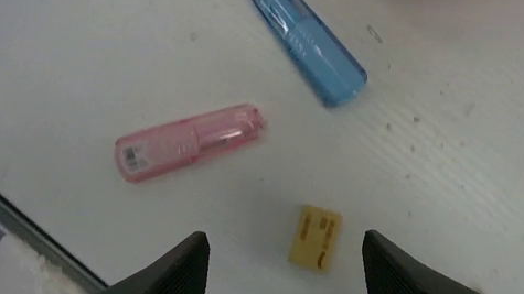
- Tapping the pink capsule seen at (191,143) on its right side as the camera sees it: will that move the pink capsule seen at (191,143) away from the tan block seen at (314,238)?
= yes
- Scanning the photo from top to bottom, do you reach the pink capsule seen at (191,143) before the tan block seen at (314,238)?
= yes
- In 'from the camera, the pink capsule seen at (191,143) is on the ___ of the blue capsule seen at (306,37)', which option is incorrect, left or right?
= right
